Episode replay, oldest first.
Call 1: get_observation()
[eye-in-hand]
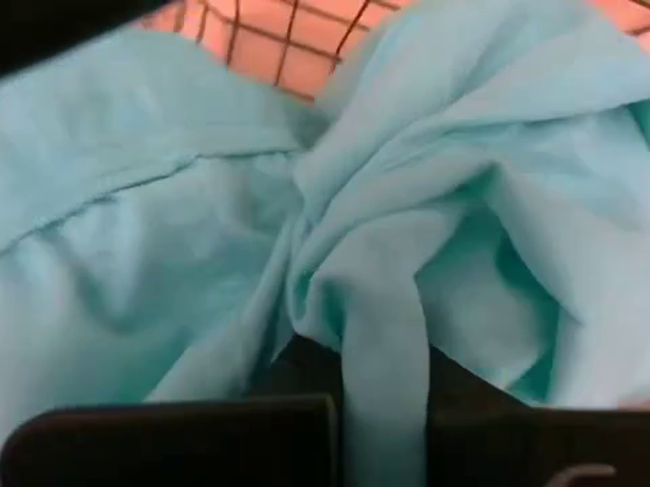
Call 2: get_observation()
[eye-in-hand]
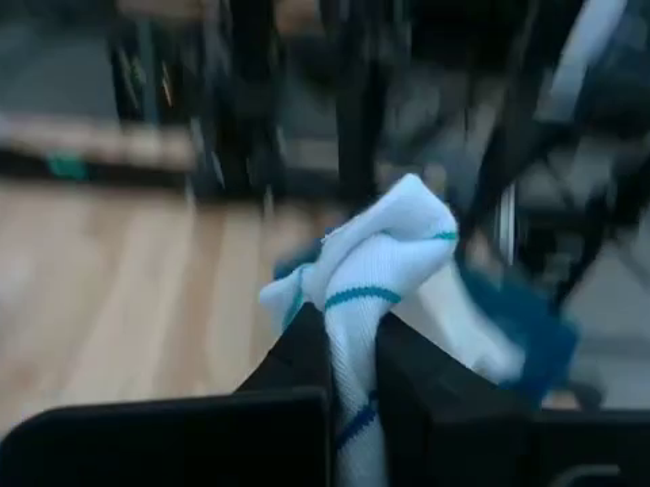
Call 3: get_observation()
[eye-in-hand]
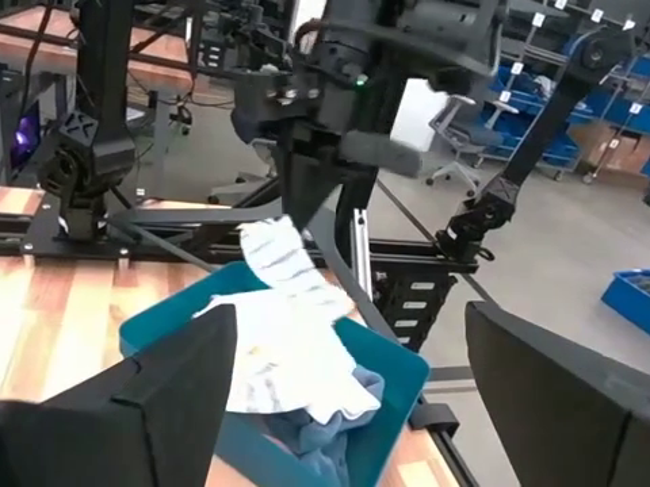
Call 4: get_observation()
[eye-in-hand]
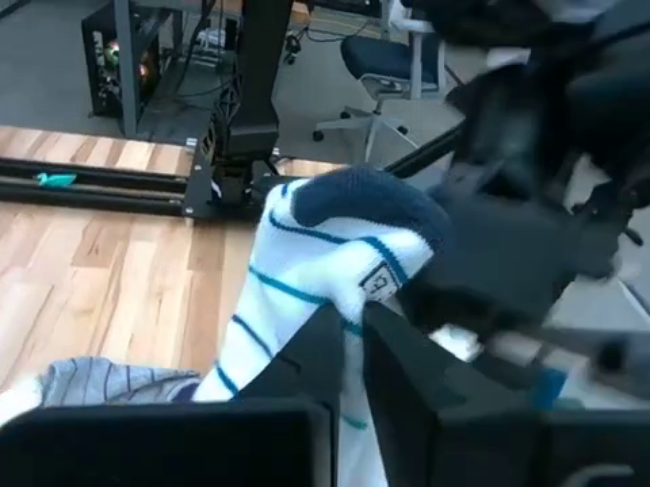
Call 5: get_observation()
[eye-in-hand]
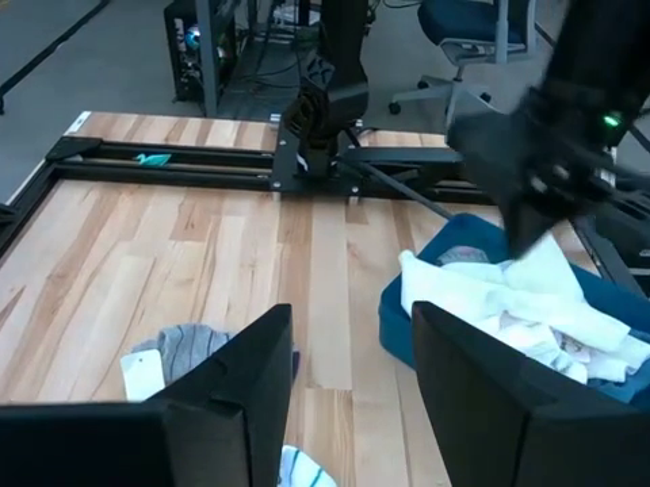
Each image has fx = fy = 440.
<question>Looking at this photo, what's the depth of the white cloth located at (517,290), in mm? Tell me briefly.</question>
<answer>Estimated at 417 mm.</answer>
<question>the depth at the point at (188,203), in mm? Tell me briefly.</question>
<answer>That's 593 mm.</answer>
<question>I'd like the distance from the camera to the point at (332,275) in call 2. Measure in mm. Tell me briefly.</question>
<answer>Approximately 104 mm.</answer>
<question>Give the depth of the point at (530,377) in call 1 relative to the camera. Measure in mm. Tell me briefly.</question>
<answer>Estimated at 112 mm.</answer>
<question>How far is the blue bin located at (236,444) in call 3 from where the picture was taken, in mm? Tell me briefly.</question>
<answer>Around 358 mm.</answer>
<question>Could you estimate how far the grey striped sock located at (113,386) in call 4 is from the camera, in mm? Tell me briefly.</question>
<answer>Around 388 mm.</answer>
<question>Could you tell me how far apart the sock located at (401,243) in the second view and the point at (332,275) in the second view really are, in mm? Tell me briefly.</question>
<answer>Roughly 18 mm in a straight line.</answer>
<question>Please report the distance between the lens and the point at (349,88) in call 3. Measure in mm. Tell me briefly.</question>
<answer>About 331 mm from the camera.</answer>
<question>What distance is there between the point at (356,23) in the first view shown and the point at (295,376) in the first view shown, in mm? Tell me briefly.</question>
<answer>My estimate is 227 mm.</answer>
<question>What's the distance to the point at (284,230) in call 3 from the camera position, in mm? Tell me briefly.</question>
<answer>Depth: 366 mm.</answer>
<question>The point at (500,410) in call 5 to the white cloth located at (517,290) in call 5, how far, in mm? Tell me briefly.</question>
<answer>About 385 mm, straight-line.</answer>
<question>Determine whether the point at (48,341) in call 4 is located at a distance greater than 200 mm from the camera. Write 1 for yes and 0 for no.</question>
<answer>1</answer>
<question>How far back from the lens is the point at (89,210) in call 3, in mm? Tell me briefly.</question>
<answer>Its depth is about 539 mm.</answer>
